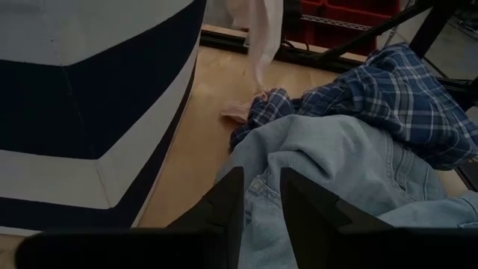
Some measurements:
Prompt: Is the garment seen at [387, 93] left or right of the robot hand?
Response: right

